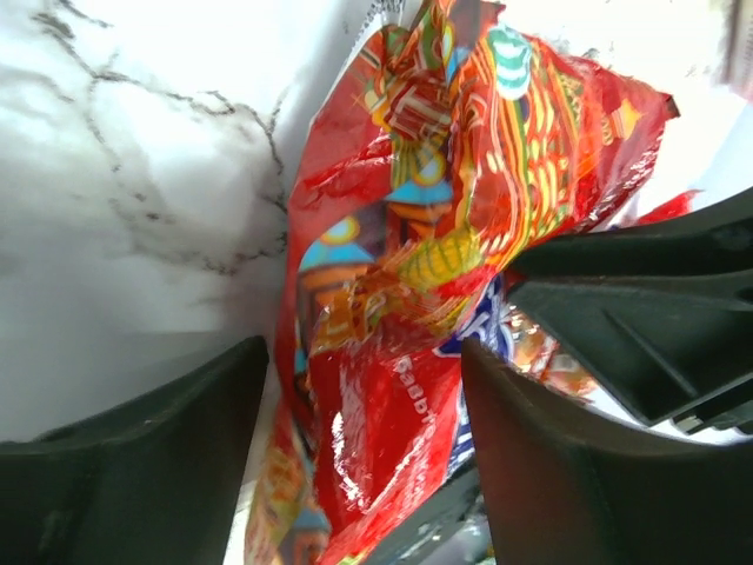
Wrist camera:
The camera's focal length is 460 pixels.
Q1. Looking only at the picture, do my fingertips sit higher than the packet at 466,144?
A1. No.

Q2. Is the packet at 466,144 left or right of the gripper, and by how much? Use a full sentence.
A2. Compared with the fingertips, the packet at 466,144 sits off to the side by 2.6 centimeters right.

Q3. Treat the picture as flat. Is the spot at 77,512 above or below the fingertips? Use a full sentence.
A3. In the picture, the spot at 77,512 is below the fingertips.

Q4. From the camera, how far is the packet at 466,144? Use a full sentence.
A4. From the viewpoint of this photo, the packet at 466,144 is 10.2 centimeters away.

